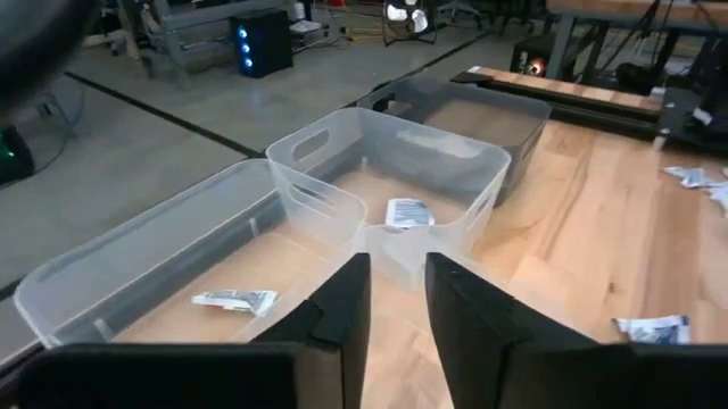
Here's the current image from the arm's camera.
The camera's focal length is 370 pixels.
### Is point [31, 243] in front of point [408, 42], as seen from the camera? Format: JSON
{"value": true}

### Camera-to-point [380, 24] range in centimetres? Format: JSON
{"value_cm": 466}

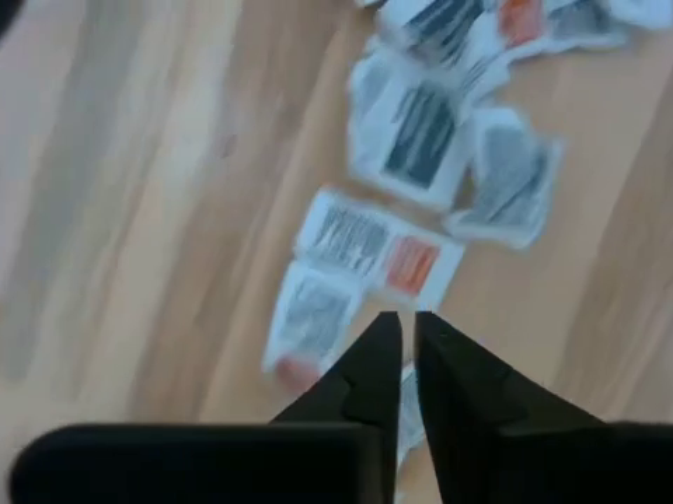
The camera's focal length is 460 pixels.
### Camera-to-point [84, 270] range in centimetres? Format: JSON
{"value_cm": 18}

